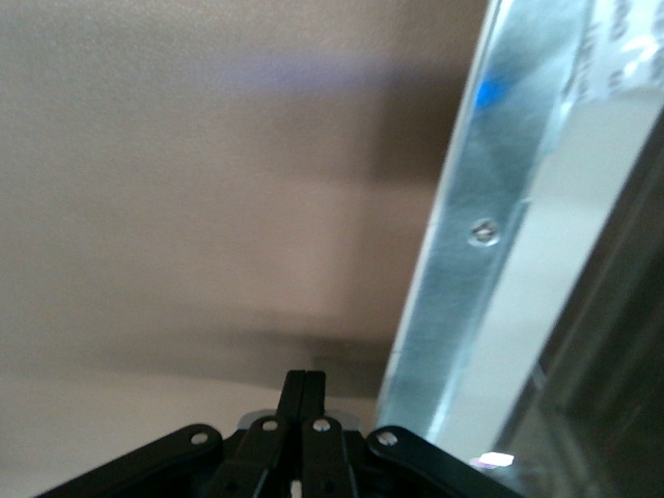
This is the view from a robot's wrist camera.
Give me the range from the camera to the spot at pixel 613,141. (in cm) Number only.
11.1
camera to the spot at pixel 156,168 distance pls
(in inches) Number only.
5.1
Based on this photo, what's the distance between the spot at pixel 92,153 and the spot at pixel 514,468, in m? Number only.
0.216
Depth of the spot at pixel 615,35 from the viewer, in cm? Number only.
8.9
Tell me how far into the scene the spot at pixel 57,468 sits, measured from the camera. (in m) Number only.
0.204
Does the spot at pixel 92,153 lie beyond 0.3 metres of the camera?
No
